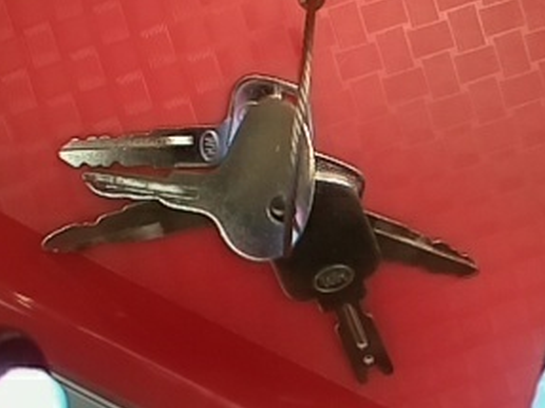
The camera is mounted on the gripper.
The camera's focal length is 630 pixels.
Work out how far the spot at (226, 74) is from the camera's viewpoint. The photo places the spot at (226, 74) at a depth of 137 mm.
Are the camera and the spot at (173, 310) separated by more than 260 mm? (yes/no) no
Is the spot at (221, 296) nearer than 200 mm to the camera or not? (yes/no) yes
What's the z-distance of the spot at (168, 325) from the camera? Along the camera's viewing axis, the spot at (168, 325) is 140 mm out.
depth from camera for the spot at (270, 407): From where the picture was taken, the spot at (270, 407) is about 136 mm away.
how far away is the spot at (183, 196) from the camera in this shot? From the lens, the spot at (183, 196) is about 135 mm away.
